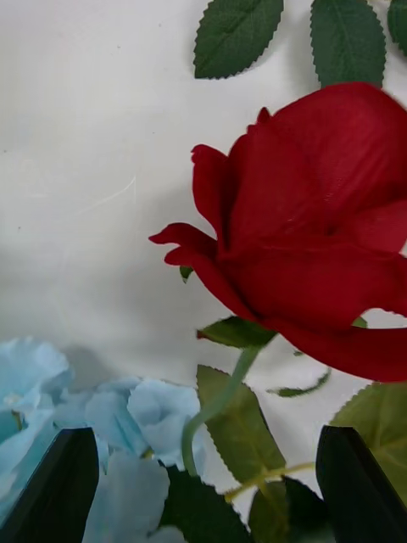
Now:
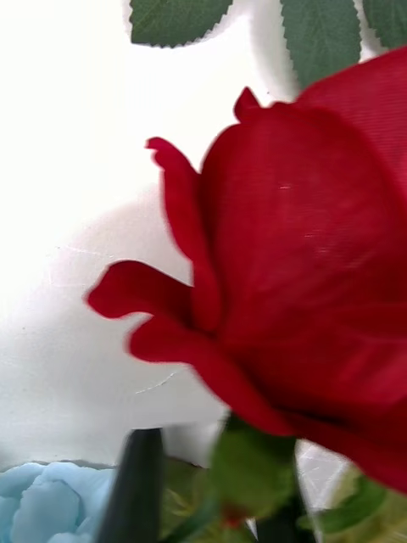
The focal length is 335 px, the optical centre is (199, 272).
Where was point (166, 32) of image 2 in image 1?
[220, 67]
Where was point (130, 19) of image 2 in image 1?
[193, 62]
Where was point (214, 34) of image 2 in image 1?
[259, 63]
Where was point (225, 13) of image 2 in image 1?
[267, 46]
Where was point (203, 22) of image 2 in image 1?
[249, 56]
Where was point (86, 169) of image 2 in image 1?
[163, 175]
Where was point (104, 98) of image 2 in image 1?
[175, 122]
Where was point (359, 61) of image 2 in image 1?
[384, 71]
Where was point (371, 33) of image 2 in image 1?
[395, 46]
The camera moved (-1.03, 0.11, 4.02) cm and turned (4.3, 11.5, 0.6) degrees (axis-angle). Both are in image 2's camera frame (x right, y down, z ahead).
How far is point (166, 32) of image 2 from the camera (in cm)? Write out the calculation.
Match in image 1: (220, 67)
Lens distortion: small
Without the rotation = (220, 67) rotated by (-4.3, -11.5, -0.6) degrees = (151, 99)
Parallax in y = 99 - 32 = 67 px
Pixels from centre = 99 - 272 = -173 px
Depth = (focal length * move down - pixels from centre * move ahead) / parallax = (335 * 0.11 - (-173) * 4.02) / 67 = (36.85 - (-695.46)) / 67 = 732.31 / 67 = 10.9 cm
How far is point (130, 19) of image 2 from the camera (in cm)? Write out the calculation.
Match in image 1: (193, 62)
Lens distortion: small
Without the rotation = (193, 62) rotated by (-4.3, -11.5, -0.6) degrees = (124, 91)
Parallax in y = 91 - 19 = 72 px
Pixels from centre = 91 - 272 = -181 px
Depth = (focal length * move down - pixels from centre * move ahead) / parallax = (335 * 0.11 - (-181) * 4.02) / 72 = (36.85 - (-727.62)) / 72 = 764.47 / 72 = 10.6 cm
